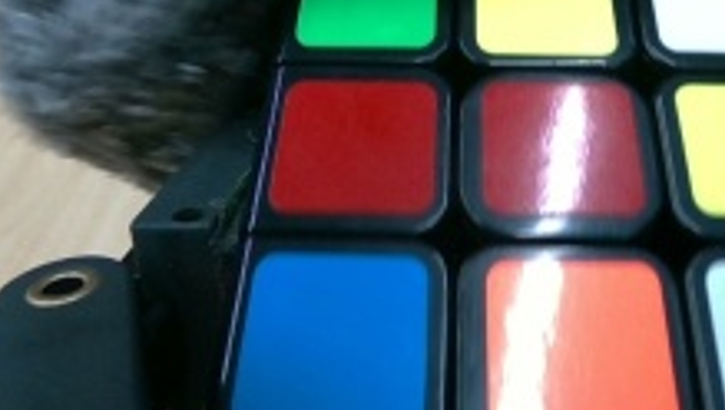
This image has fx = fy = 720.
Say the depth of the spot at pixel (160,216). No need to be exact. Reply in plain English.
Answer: Relative to the camera, the spot at pixel (160,216) sits at a depth of 8 centimeters.
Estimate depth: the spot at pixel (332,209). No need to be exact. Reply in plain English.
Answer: The camera sees the spot at pixel (332,209) at a depth of 7 centimeters.
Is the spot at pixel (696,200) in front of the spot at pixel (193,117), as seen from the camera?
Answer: yes
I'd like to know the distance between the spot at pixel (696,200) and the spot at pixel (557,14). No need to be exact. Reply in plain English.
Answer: The segment joining the spot at pixel (696,200) and the spot at pixel (557,14) has a length of 3 centimeters.
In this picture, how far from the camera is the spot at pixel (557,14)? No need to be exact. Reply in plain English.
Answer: The estimated depth of the spot at pixel (557,14) from the camera is 8 centimeters.
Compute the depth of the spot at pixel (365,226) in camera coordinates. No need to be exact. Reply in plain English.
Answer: In this image, the depth of the spot at pixel (365,226) is roughly 7 centimeters.
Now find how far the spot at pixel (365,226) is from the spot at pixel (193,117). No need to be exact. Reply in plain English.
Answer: The vector from the spot at pixel (193,117) to the spot at pixel (365,226) has a length of 4 centimeters.
